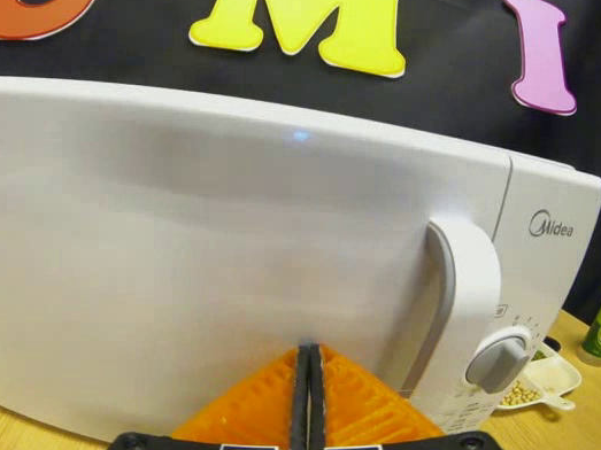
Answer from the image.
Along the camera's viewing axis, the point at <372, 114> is 20.9 in out.
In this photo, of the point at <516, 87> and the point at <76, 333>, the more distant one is the point at <516, 87>.
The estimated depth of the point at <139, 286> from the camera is 5.0 in.
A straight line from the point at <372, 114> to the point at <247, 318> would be 18.7 in long.
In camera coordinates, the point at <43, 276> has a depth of 4.8 in.
